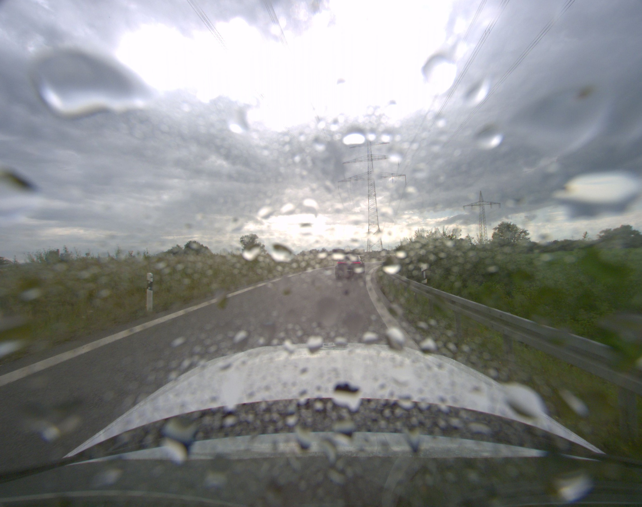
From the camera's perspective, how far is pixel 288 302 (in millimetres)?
7530

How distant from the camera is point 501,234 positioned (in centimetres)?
1203

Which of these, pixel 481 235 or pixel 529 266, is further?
pixel 481 235

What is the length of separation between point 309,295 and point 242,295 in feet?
8.23

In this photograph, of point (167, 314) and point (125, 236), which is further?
point (125, 236)

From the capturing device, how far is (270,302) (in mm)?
7556

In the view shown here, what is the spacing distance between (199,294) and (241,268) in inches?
455

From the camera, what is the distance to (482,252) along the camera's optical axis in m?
13.0

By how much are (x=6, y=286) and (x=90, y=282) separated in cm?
259

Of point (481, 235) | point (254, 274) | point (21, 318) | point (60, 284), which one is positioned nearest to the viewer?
point (21, 318)

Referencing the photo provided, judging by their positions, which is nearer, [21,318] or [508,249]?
[21,318]

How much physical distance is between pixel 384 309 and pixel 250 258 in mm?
20942

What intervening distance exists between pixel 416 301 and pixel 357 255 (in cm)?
756

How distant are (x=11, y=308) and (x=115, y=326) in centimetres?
516

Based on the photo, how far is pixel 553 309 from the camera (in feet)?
25.5

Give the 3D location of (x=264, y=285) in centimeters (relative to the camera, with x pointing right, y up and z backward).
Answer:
(-304, -161, -1189)

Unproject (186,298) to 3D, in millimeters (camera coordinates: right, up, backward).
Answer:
(-4829, -1582, -8322)

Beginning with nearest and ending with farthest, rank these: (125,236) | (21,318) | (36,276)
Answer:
1. (21,318)
2. (36,276)
3. (125,236)

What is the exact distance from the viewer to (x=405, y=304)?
676cm

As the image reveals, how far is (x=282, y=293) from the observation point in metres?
9.14

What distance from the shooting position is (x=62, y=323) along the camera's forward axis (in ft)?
22.2

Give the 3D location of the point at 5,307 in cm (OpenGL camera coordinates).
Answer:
(-928, -159, -697)

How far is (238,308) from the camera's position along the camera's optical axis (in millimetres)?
6646
